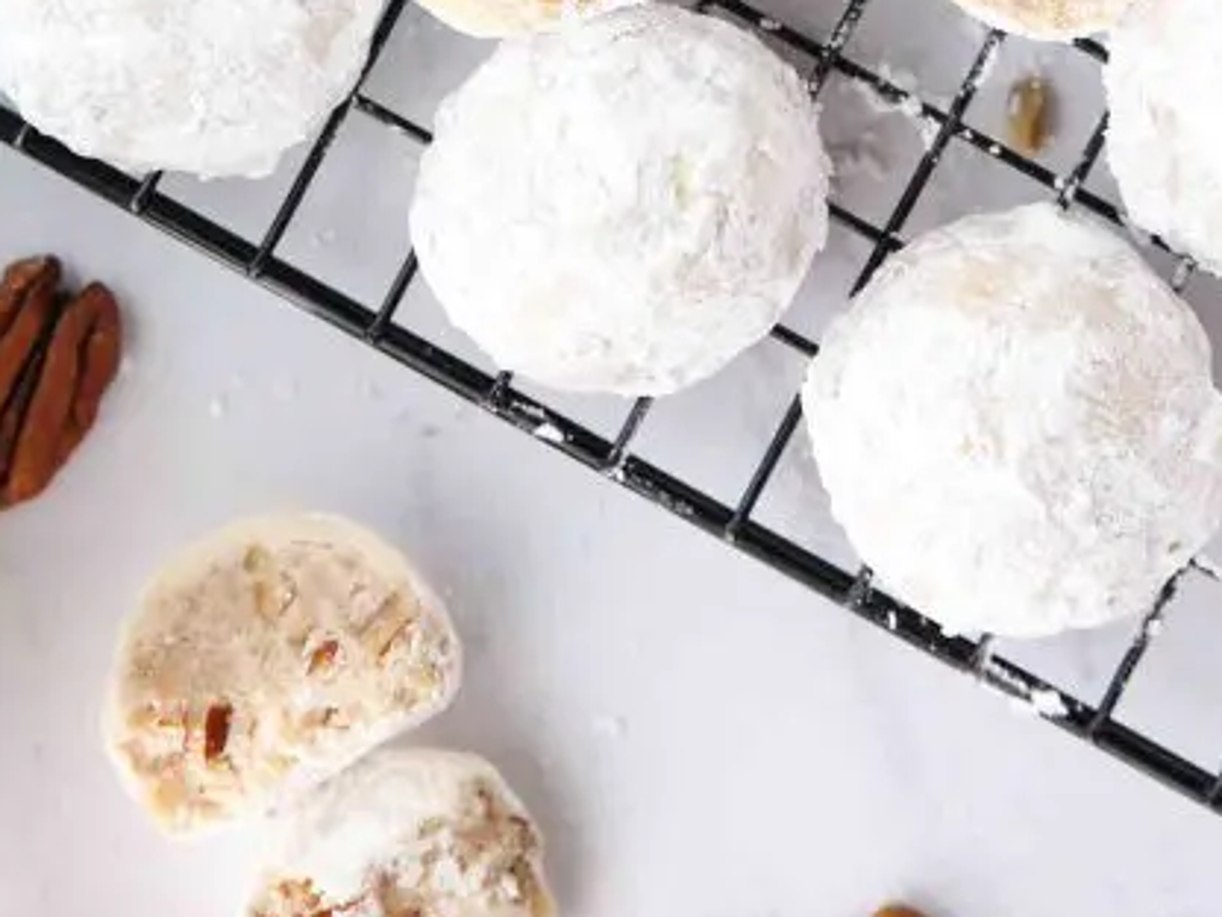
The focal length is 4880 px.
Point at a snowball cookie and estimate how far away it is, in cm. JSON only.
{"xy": [1020, 424], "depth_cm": 41.6}
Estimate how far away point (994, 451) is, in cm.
41.6
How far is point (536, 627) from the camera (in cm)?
46.4
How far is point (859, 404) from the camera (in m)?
0.425
